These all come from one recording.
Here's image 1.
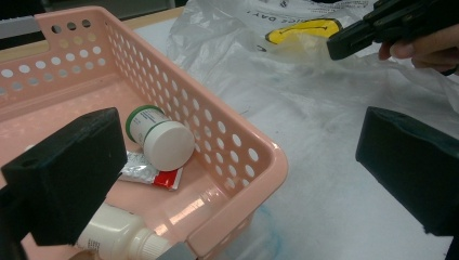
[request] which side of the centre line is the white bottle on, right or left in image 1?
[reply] left
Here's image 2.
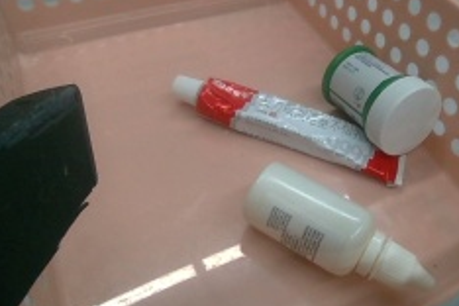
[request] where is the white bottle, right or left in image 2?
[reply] right
